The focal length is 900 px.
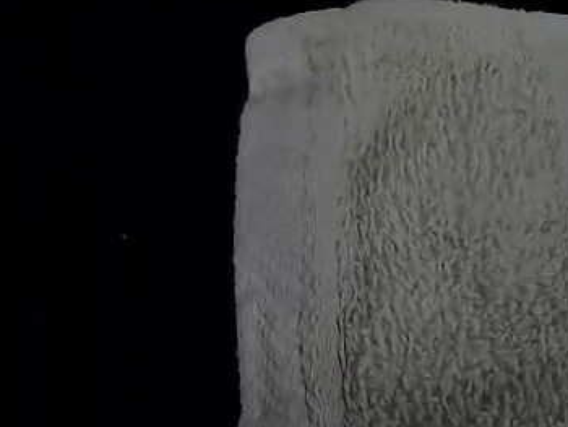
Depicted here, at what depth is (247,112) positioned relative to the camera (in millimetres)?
162

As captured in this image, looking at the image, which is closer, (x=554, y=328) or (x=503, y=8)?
(x=554, y=328)

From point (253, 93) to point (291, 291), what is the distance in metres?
0.038

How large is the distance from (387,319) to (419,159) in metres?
0.030

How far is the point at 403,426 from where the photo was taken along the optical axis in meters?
0.142

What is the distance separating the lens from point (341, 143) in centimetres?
16.0

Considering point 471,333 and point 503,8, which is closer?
point 471,333

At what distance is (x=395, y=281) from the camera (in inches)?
5.94

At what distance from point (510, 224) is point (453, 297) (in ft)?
0.057

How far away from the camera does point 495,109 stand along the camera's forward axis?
16.3 centimetres

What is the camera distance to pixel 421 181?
0.157 m

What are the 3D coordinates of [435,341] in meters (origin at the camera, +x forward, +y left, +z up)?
(0.148, -0.025, -0.021)

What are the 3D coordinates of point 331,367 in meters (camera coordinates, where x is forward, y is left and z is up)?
(0.145, -0.008, -0.025)

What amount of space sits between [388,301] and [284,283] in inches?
0.70

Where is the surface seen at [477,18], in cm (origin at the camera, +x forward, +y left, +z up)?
(17.1, -3.8, 3.9)

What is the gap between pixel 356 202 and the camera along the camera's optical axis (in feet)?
0.511

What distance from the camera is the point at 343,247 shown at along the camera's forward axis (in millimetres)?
153

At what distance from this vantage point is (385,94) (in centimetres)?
16.4

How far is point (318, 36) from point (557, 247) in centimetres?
6.0

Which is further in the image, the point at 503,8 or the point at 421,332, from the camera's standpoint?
the point at 503,8

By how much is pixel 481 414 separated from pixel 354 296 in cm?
2.9
